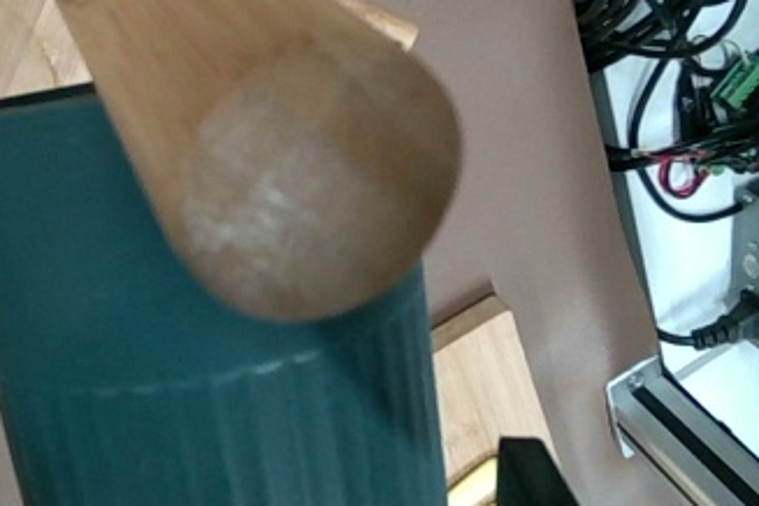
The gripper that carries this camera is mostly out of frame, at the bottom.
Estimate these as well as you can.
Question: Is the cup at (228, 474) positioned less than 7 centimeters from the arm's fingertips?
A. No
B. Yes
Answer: B

